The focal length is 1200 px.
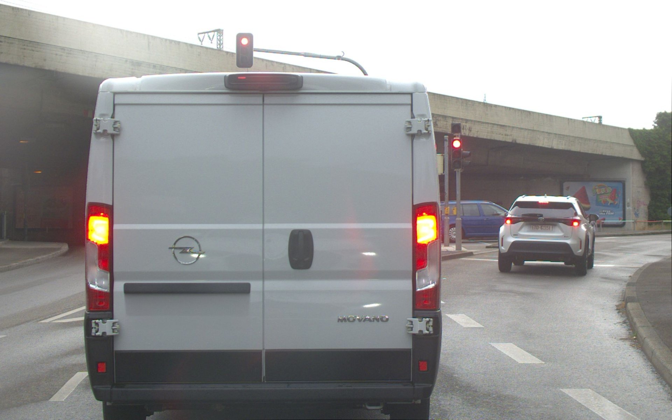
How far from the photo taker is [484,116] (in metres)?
57.2

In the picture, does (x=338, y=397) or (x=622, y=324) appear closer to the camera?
(x=338, y=397)

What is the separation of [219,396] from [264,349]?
35 centimetres

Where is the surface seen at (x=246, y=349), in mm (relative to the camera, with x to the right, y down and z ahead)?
(-483, 796, 6677)

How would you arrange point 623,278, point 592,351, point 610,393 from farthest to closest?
point 623,278, point 592,351, point 610,393

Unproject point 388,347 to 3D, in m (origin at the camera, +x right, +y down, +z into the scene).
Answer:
(0.31, 0.79, 6.73)

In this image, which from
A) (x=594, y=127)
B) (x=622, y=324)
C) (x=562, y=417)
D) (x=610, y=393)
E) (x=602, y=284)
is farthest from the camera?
(x=594, y=127)

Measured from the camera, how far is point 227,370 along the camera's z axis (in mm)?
6607

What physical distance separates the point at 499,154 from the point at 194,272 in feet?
189

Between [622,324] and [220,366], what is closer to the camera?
[220,366]

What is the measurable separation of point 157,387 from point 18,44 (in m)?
31.6

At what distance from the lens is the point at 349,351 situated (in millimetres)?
6682

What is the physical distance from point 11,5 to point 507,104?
29.3 meters

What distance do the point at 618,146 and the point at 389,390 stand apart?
210 feet

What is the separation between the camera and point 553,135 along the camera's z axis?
62447 mm

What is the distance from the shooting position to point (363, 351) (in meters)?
6.72

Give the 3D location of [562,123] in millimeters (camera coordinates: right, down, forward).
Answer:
(12057, -4309, 63303)

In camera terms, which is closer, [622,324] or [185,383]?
[185,383]

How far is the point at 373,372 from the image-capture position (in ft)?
21.9

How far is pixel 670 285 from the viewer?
755 inches

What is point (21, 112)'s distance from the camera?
41484 mm

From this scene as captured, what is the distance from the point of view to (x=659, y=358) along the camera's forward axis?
37.1 ft

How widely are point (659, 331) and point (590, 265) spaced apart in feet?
34.6
